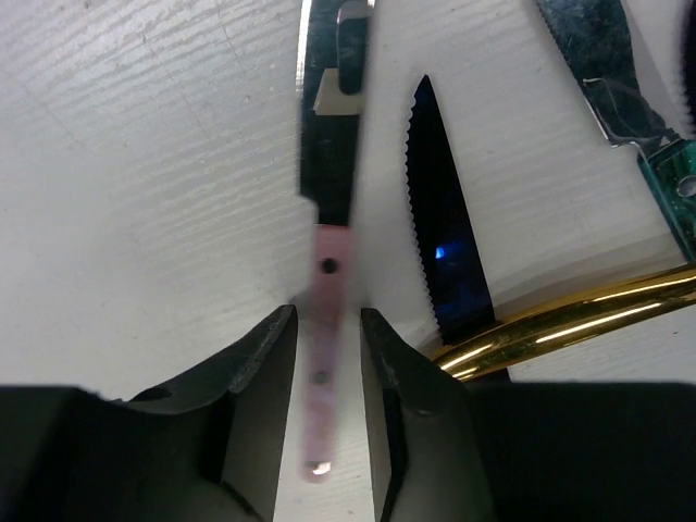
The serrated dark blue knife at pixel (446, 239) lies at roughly 5 inches from the camera.
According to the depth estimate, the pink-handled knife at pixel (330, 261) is 5 inches from the camera.
